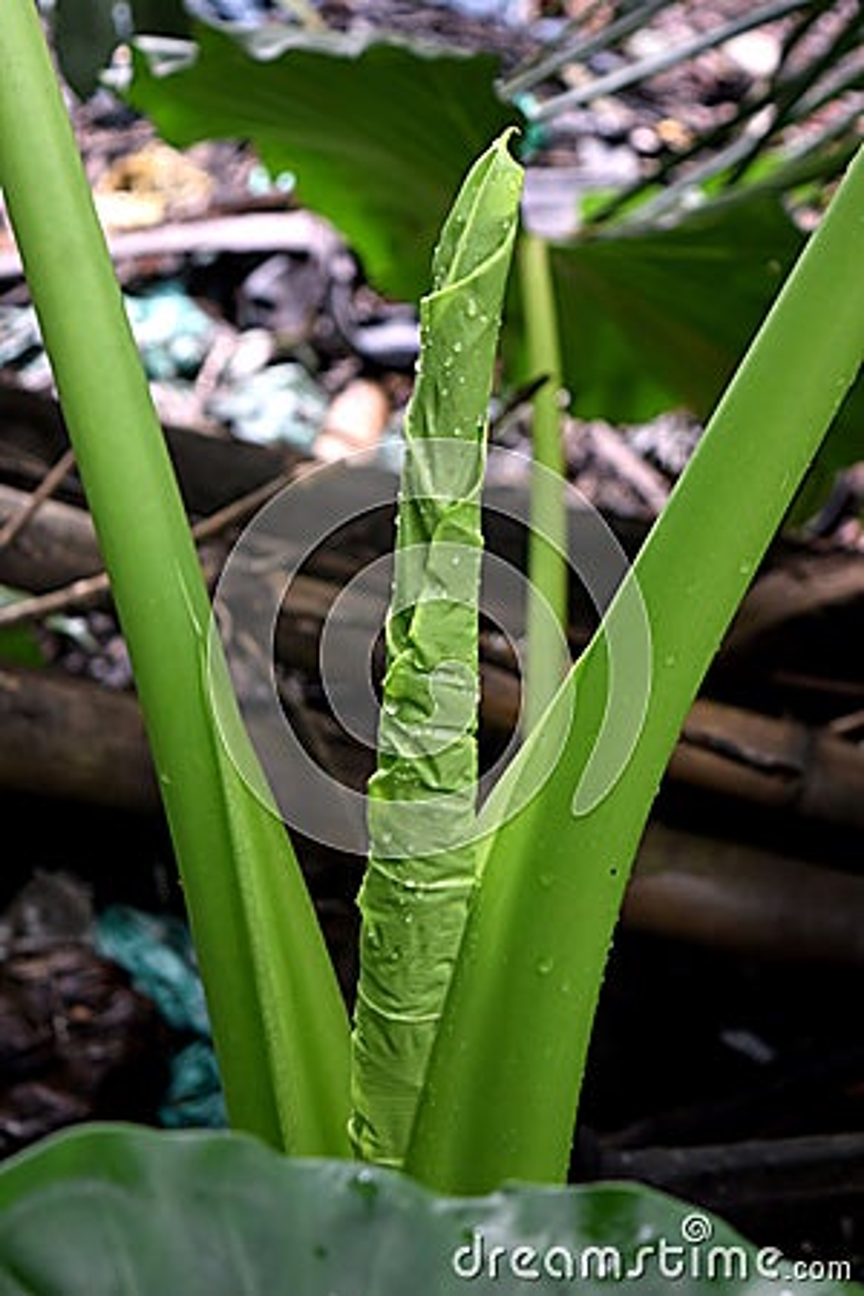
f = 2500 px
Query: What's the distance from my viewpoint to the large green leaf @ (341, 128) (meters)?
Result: About 1.47 metres
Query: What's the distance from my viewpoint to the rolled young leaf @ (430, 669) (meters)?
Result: About 0.89 metres
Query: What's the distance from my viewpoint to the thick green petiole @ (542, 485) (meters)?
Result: About 1.22 metres
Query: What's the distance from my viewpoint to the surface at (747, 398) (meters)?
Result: About 0.87 metres
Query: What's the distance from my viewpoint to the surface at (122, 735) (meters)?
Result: About 1.40 metres
